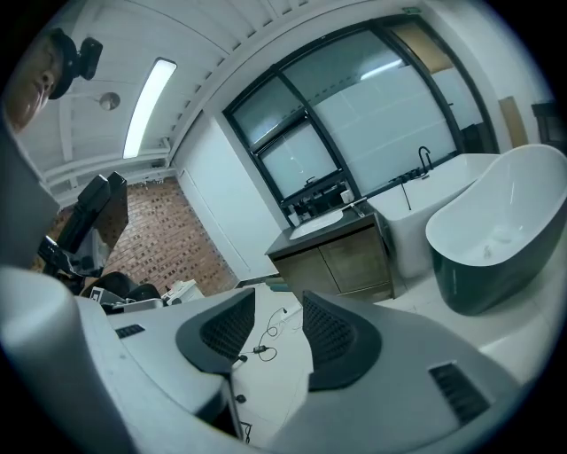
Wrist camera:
Is pixel (277, 290) nearer the camera than pixel (275, 246), or is it the reverse?
pixel (275, 246)
Find the distance between pixel (277, 290) and pixel (196, 160). (Unit: m) Just the number.
2.19
Which lies at the greater depth: pixel (326, 176) or pixel (271, 332)?
pixel (326, 176)
For the log: distance between pixel (296, 262) and pixel (275, 246) (m)? Just the number.
0.20
How far is pixel (296, 262) from me, looking through this camera (m)? Just the number.
0.91
What's the length of the vector from pixel (326, 176) to pixel (348, 148) (m)? Just the number.
0.42
